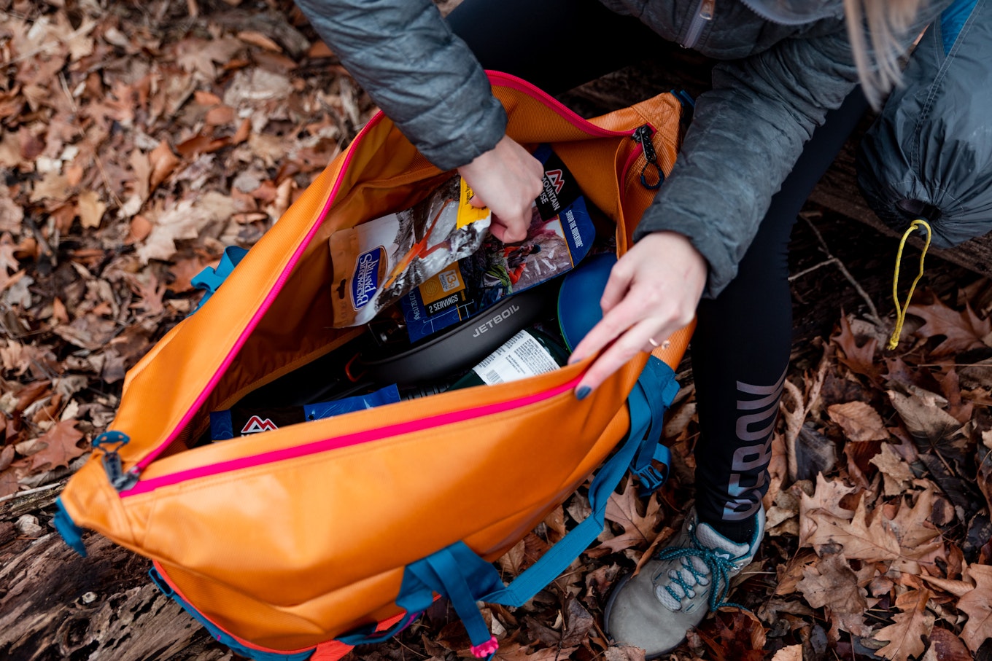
> Give an estimate of the overall length of the yellow cord loop seen at (912, 286).
Physically, the yellow cord loop seen at (912, 286) is about 12.7cm in length.
> Am I right that the yellow cord loop seen at (912, 286) is wider than 4cm?
no
> I'm wondering how far the yellow cord loop seen at (912, 286) is from the blue plastic lid seen at (583, 297).
The distance separating the blue plastic lid seen at (583, 297) and the yellow cord loop seen at (912, 286) is roughly 33.6cm.
